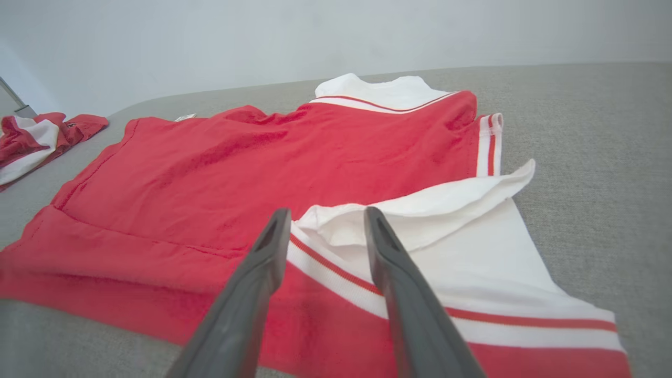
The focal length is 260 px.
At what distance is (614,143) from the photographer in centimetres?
18.1

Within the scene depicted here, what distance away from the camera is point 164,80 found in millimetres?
680

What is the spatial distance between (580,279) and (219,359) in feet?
0.527

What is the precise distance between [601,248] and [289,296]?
0.170 m

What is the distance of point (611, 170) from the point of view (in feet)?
0.539

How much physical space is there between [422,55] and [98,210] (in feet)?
1.852

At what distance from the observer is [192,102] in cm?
43.5

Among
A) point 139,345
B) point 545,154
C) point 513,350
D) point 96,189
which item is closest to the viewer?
point 513,350

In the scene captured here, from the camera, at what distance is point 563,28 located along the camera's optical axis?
1.364 ft

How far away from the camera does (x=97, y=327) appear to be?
0.547 feet

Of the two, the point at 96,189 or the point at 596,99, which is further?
the point at 96,189

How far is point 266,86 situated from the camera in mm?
428

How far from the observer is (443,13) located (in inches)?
17.74

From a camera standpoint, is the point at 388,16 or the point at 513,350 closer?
the point at 513,350

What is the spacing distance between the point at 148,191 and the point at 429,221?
24.4 centimetres

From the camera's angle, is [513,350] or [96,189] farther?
[96,189]

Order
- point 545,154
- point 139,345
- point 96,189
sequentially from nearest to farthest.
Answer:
1. point 139,345
2. point 545,154
3. point 96,189

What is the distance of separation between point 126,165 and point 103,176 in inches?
1.03

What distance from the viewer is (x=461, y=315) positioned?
12.3 cm

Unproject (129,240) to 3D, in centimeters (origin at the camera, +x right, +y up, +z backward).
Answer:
(-16.4, -2.6, -19.8)

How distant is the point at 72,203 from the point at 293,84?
322mm

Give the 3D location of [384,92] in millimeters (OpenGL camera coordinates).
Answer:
(53, 133, -294)

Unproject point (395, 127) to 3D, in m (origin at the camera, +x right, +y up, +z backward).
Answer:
(0.050, 0.070, -0.223)
